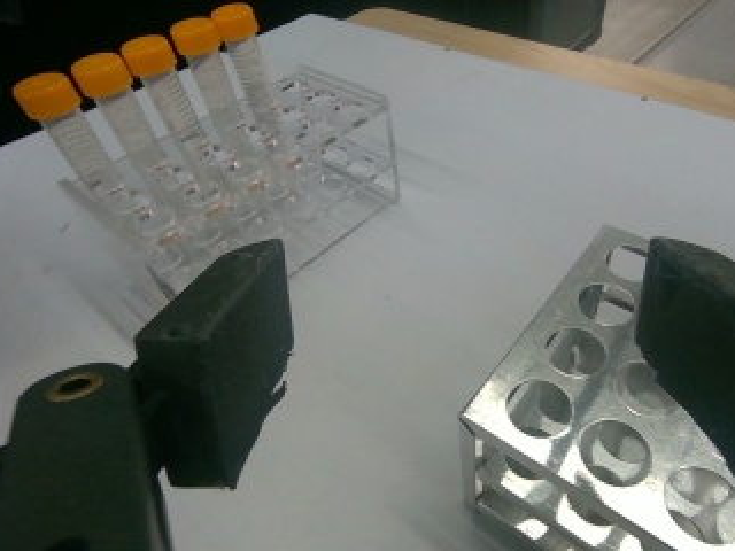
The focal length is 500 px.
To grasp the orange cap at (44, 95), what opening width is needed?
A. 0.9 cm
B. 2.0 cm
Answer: B
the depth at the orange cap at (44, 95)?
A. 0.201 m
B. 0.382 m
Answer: A
